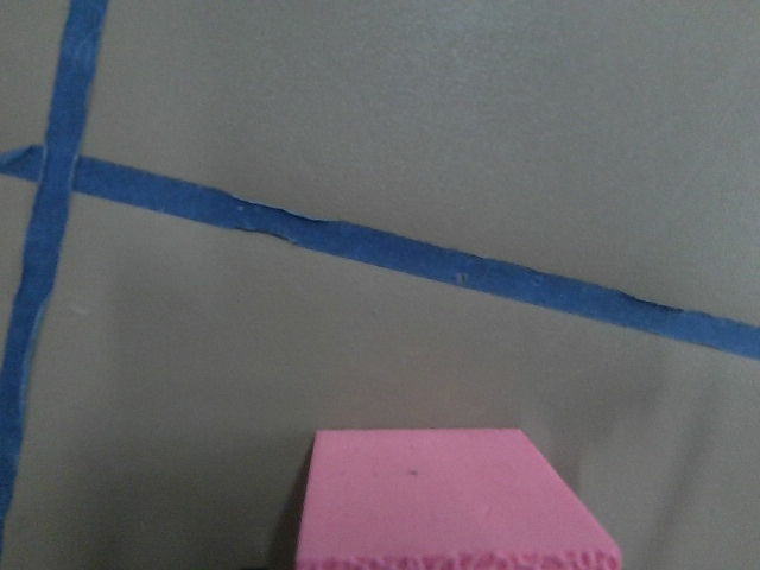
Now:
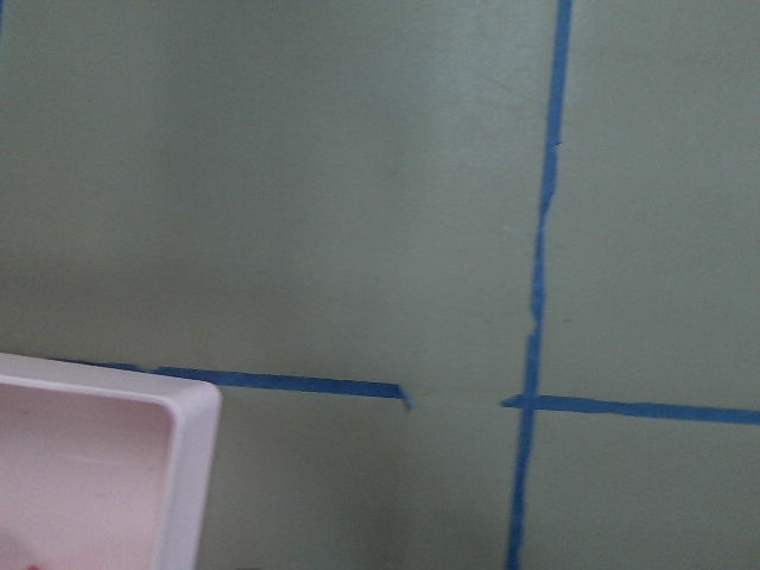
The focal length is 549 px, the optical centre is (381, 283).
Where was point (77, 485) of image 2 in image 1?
out of view
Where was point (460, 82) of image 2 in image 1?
out of view
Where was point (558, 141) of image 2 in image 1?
out of view
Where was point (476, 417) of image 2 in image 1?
out of view
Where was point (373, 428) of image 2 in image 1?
out of view
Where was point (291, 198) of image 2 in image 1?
out of view
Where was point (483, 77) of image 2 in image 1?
out of view
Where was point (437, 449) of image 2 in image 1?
out of view
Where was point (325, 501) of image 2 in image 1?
out of view
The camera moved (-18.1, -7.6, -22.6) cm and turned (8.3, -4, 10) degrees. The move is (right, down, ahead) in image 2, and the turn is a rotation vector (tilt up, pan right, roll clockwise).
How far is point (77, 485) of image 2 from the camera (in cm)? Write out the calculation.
Match in image 1: out of view, so can't triangulate
Depth by eye ≈ 38.1 cm
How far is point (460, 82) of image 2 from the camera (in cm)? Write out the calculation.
Match in image 1: out of view, so can't triangulate
Depth by eye ≈ 38.8 cm
